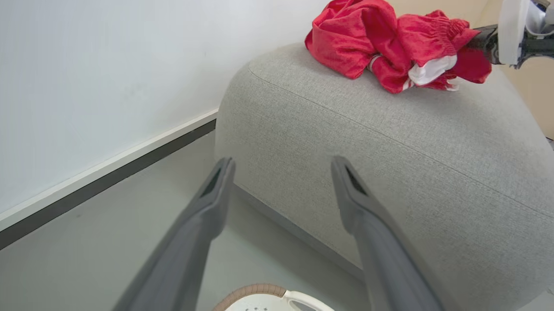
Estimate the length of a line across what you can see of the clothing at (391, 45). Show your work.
Physical size ≈ 25.9 cm
Endpoints: (312, 28), (490, 68)
Apparent size = √((490 − 312)² + (68 − 28)²) = 182 px
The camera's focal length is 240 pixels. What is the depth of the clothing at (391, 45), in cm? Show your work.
Depth = focal length × physical size ÷ apparent size = 240 × 25.9 ÷ 182 = 34.2 cm
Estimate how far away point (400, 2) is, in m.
1.222
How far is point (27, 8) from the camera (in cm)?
29.3
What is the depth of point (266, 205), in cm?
45.8
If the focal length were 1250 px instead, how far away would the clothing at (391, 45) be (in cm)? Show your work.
Depth = focal length × physical size ÷ apparent size = 1250 × 25.9 ÷ 182 = 177.9 cm
